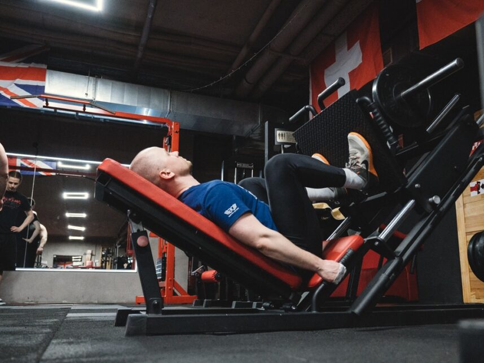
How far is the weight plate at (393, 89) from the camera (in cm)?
202.5
